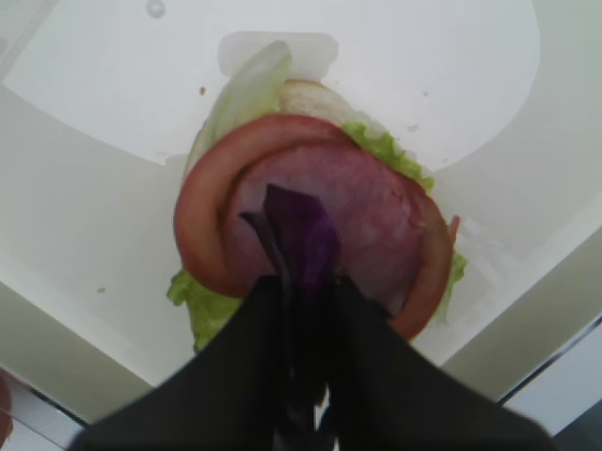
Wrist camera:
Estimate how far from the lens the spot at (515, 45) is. 15.6 cm
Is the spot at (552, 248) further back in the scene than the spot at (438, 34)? yes
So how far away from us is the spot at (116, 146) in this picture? 16.2 cm
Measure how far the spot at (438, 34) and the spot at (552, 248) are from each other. 9.4 cm
